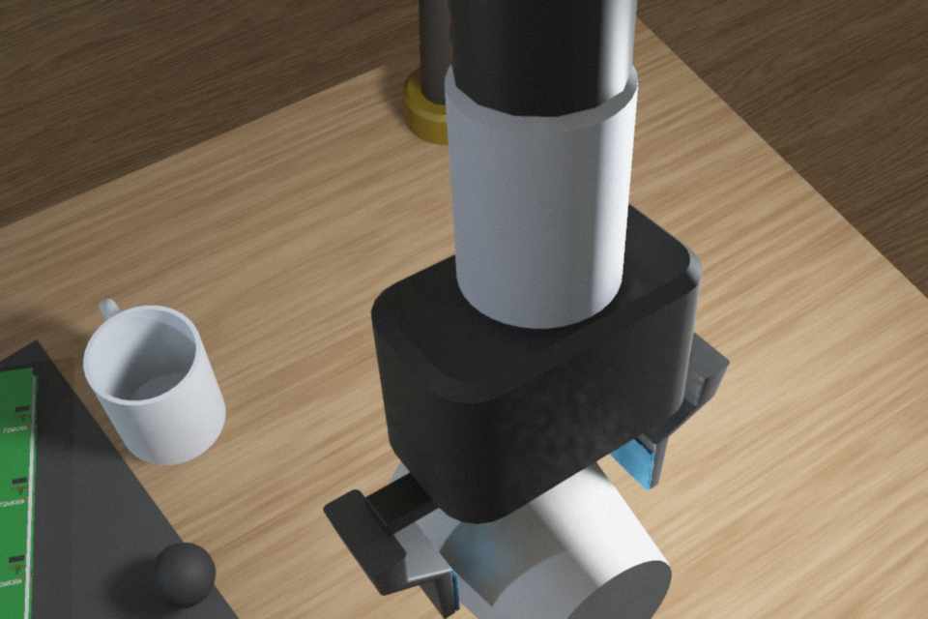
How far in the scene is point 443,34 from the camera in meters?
0.78

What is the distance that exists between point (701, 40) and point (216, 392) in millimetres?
1769

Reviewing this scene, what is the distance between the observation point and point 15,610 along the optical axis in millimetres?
640

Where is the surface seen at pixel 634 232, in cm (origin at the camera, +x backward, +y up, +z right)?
(-29.6, 2.2, 4.8)

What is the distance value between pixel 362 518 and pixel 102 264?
0.56m

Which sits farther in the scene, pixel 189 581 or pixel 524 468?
pixel 189 581

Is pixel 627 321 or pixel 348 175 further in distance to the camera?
pixel 348 175

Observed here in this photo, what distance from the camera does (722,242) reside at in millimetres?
817

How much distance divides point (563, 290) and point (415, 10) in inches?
82.48

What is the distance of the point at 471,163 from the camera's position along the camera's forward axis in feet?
0.79

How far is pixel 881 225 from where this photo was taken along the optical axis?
1.95 metres

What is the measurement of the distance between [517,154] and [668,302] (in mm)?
73

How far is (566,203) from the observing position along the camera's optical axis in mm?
238

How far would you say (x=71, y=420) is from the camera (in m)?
0.72

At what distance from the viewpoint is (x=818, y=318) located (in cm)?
78.0

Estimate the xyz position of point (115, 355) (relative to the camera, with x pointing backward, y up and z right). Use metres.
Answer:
(-0.689, -0.030, -0.230)

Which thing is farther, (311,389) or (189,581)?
(311,389)

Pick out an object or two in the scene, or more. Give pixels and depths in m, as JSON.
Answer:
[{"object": "mug", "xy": [148, 370], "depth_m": 0.728}]
